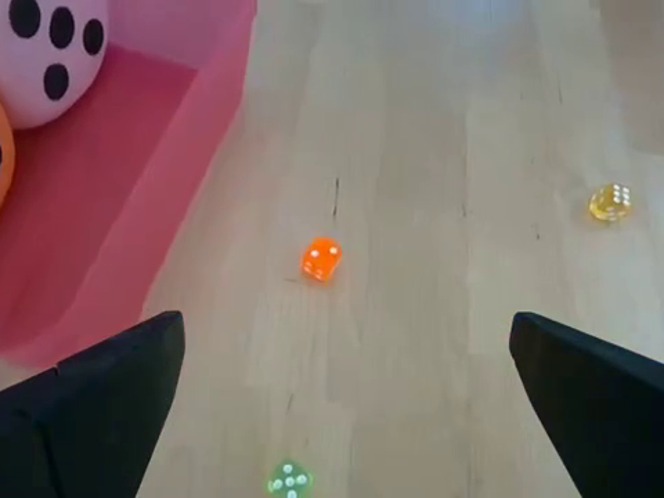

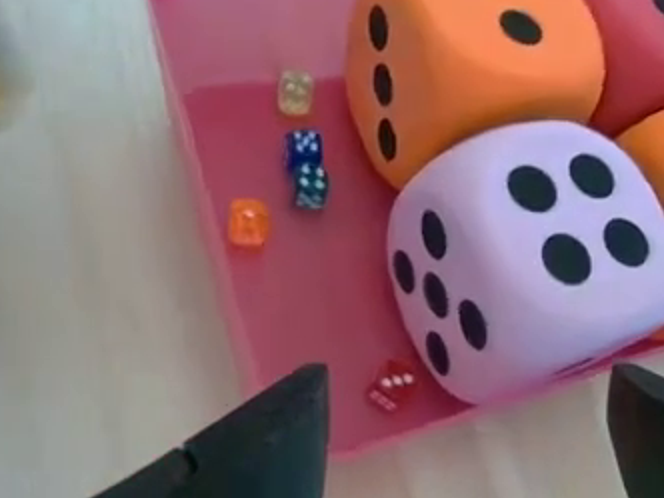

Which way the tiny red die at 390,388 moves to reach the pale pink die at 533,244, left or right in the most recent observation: right.
